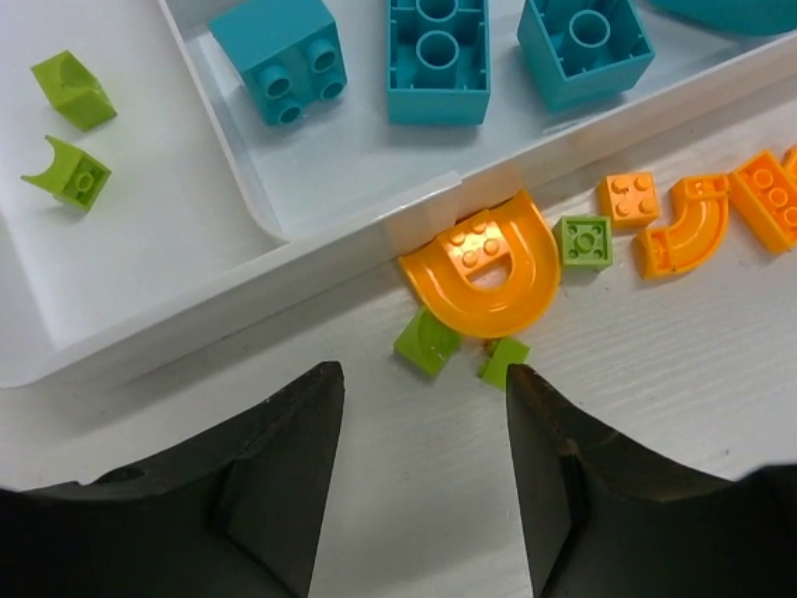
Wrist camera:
<question>Which way, right or left, would I slide the gripper in a photo edit to move it toward the small green brick at pixel (582, 237)?</question>
<answer>right</answer>
<question>Rotating the picture 90 degrees counterclockwise, which would sit farther right, the teal-blue plastic brick at pixel (582, 37) or the small green brick at pixel (582, 237)?</question>
<answer>the small green brick</answer>
